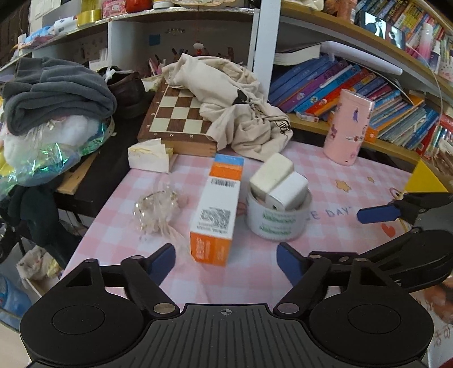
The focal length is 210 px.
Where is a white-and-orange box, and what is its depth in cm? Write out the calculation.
Pixel: (218, 209)
Edge pixels: (197, 206), (236, 212)
Apparent size = sqrt((236 - 197)**2 + (212 - 206)**2) = 39 px
Physical size ~ 4.1 cm
Depth = focal length * physical size / apparent size = 210 * 4.1 / 39 = 22.1 cm
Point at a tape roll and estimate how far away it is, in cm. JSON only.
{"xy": [277, 221], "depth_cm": 23.3}
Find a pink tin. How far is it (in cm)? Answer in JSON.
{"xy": [350, 127], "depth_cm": 38.1}
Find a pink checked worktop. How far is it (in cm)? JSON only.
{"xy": [339, 236], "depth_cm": 27.4}
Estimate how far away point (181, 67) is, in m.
0.313
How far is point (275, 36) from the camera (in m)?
0.343
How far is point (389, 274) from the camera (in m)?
0.092
